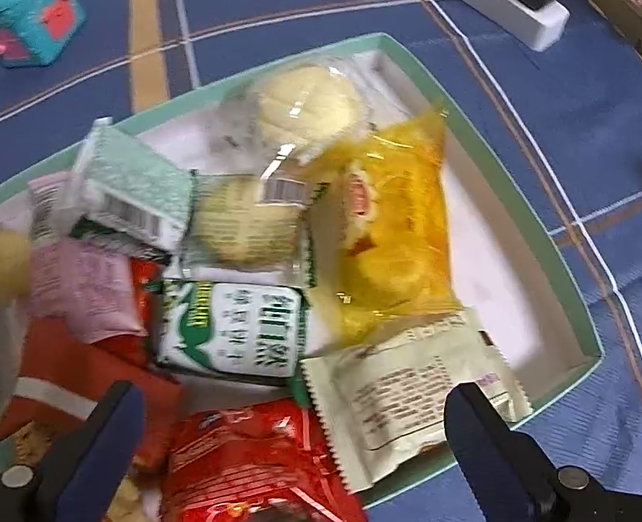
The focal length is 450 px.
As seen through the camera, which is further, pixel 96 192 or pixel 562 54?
pixel 562 54

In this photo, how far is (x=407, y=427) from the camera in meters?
0.166

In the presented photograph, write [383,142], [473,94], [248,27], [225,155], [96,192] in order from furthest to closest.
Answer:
[248,27] → [473,94] → [225,155] → [383,142] → [96,192]

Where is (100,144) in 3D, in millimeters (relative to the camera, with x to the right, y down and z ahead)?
(-100, -54, 182)

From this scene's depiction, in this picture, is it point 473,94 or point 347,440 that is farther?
point 473,94

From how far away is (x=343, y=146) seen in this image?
0.719 feet

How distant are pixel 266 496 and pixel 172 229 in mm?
126

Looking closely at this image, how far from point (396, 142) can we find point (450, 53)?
15.1cm

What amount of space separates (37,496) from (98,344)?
0.121 m

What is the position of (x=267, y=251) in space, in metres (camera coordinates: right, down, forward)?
(-0.025, -0.004, 0.206)

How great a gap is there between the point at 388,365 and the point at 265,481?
0.071 metres

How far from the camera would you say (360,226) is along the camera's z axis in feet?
0.601

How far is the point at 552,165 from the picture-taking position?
25.5cm

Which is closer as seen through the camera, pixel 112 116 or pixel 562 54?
pixel 112 116

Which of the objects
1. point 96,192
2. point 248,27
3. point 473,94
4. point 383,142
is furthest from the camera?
point 248,27

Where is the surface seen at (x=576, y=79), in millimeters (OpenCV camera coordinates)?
(204, -142, 288)

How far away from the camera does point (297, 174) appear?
8.93 inches

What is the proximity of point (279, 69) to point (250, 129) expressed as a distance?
37 mm

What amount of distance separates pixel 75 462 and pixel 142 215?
0.136 m

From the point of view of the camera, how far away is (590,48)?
1.001 ft

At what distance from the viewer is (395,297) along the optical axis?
0.608ft

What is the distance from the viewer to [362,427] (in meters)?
0.174

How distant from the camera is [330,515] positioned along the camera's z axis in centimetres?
14.4
